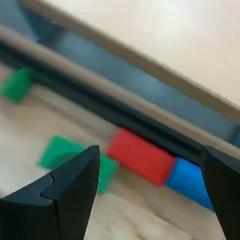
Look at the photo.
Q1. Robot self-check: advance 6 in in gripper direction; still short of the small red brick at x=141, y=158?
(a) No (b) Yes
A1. a

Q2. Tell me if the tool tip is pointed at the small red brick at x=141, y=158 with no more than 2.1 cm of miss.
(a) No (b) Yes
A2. a

